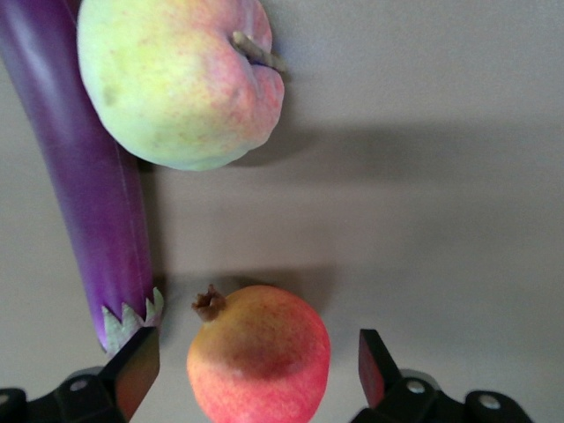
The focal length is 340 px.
### To get the peach near <175, 85> more centred, should the arm rotate the camera a bit left?
A: yes
B: no
A

### Seen through the front of a slide of this image, which side holds the peach near <175, 85>, right or left?
A: right
B: left
B

